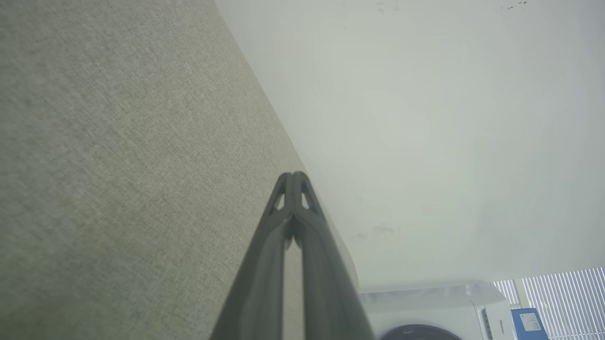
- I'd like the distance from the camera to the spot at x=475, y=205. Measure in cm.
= 78.3
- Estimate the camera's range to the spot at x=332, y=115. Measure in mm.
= 633
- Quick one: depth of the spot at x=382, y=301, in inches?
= 43.3
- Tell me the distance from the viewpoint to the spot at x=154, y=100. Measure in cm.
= 18.4
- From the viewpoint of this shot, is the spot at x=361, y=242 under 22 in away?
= no
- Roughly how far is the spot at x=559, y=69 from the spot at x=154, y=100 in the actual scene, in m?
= 0.845
